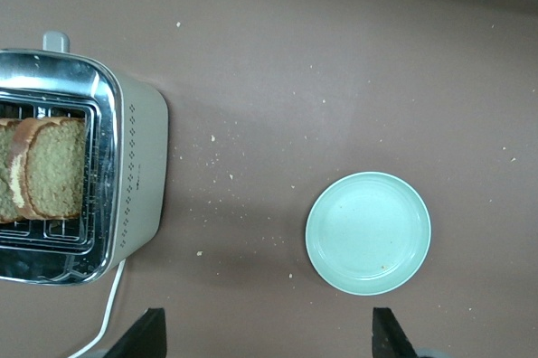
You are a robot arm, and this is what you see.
Would cropping away the right half of this picture keep the mint-green plate at x=368, y=229 in view? -> no
If I flick the toaster sideways toward whichever left-or-right border of the image is farthest, does it go left or right? -> right
If the toaster were slid straight up to the top edge of the photo, would it still be in the right half? -> no
Say someone nudges the mint-green plate at x=368, y=229 straight away from the middle of the picture. Would it slide left or right? -> right
